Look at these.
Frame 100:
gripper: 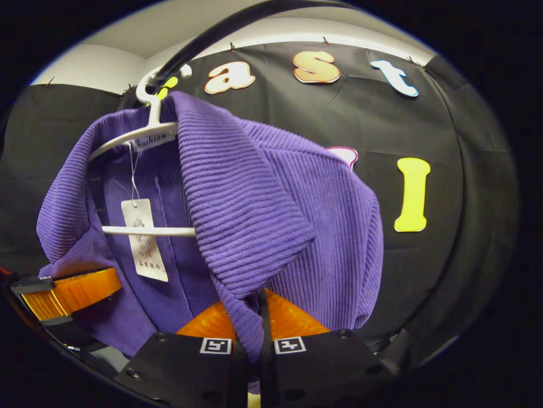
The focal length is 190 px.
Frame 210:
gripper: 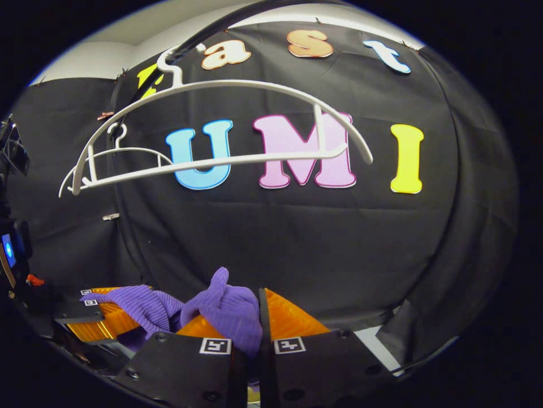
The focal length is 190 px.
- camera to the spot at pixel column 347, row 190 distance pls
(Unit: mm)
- 543mm
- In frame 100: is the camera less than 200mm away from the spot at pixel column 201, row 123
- yes
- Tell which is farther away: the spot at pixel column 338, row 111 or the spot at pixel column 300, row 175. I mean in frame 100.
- the spot at pixel column 338, row 111
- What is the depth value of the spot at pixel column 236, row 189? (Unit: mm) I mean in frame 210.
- 630mm
